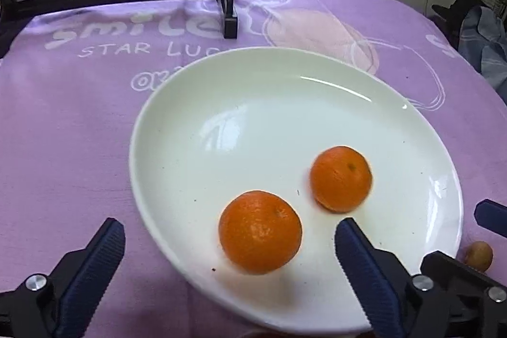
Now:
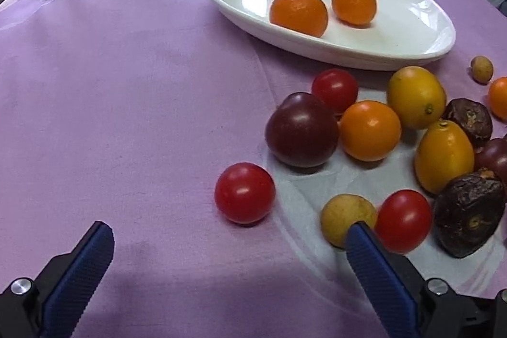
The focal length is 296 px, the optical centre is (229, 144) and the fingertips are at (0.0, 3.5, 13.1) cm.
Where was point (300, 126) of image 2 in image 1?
out of view
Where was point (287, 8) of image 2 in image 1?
[244, 232]
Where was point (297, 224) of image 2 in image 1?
out of view
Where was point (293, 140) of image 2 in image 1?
out of view
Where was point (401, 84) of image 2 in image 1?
out of view
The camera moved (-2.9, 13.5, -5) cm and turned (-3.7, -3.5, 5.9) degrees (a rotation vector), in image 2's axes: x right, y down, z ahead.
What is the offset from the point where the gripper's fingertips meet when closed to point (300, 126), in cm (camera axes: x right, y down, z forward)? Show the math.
Same point in image 1: out of view, so can't triangulate
Depth: about 13.9 cm
Right of the camera = (x - centre x) * depth / focal length = (300 - 229) * 13.9 / 296 = 3.3 cm
Down from the camera = (y - centre y) * depth / focal length = (126 - 144) * 13.9 / 296 = -0.8 cm
From the fingertips = (right, down, depth) - fingertips = (3.3, -0.8, 13.9) - (0.0, 3.5, 13.1) = (3.3, -4.3, 0.8) cm
Is that point where the fingertips would close? no
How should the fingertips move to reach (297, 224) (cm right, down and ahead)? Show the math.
Same point in image 1: out of view, so can't triangulate
Depth: about 13.8 cm
Right of the camera: about 3.3 cm
Down from the camera: about 3.9 cm
From the fingertips = (right, down, depth) - fingertips = (3.3, 3.9, 13.8) - (0.0, 3.5, 13.1) = (3.3, 0.4, 0.7) cm
Is that point where the fingertips would close? maybe
